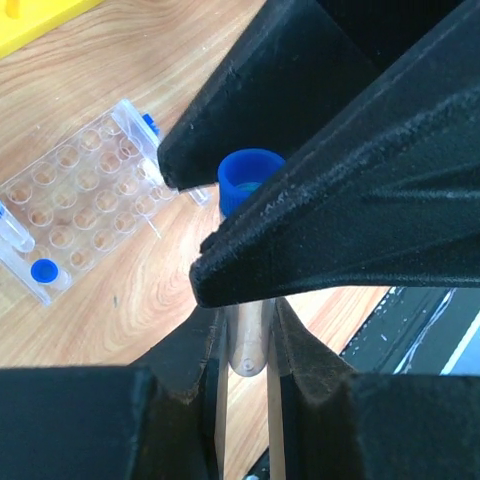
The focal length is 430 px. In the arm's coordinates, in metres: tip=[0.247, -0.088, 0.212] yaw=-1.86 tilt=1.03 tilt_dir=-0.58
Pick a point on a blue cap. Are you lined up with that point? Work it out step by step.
Blue cap: at (248, 167)
Going straight down, the gripper lands at: (137, 287)
Error right in the picture ≈ -0.030 m, after correcting for the viewing angle (in raw pixels, the point is right of the landing spot)
Error up in the picture ≈ 0.028 m
Picture right, in the arm's axes = (cos(yaw), sin(yaw)) = (cos(-1.86), sin(-1.86)) = (-0.285, -0.958)
Picture up, in the arm's axes = (-sin(yaw), cos(yaw)) = (0.958, -0.285)
Move = error right * picture right + error up * picture up = -0.030 * (-0.285, -0.958) + 0.028 * (0.958, -0.285) = (0.035, 0.021) m
New position = tip + move = (0.247, -0.088) + (0.035, 0.021) = (0.282, -0.067) m
Distance to move = sqrt(0.035^2 + 0.021^2) = 0.041 m
Lined up (within 0.02 m)? 0.041 >= 0.02, so no
